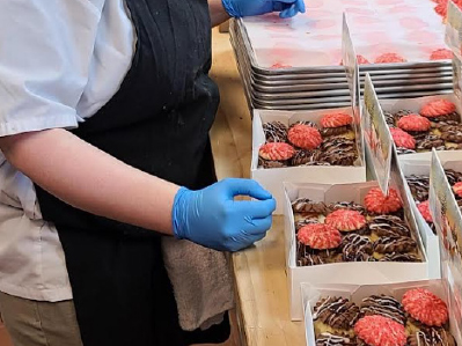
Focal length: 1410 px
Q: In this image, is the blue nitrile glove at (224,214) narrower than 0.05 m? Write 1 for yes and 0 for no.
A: 0
